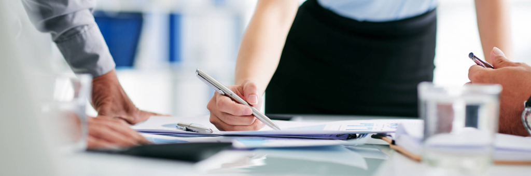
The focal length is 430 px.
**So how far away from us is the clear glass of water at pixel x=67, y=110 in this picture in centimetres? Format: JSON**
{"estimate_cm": 54.1}

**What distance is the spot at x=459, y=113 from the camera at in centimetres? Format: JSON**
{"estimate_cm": 55.9}

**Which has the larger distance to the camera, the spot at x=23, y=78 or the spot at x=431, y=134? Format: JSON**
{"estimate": "spot at x=431, y=134"}

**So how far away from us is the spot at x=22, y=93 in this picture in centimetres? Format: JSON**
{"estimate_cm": 43.3}

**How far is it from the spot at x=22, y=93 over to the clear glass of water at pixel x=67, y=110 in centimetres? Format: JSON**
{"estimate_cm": 11.0}

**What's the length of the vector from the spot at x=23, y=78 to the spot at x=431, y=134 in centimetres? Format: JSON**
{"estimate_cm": 47.7}

